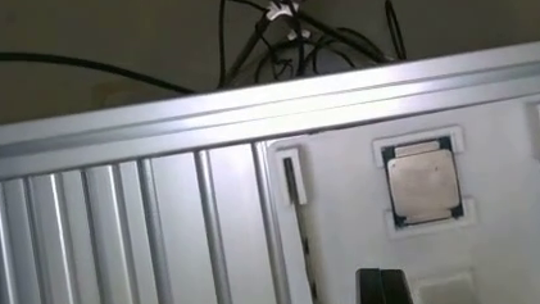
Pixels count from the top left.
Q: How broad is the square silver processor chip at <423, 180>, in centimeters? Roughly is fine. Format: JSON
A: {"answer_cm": 4}
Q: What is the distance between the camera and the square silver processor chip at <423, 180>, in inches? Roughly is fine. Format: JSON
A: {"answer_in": 12}
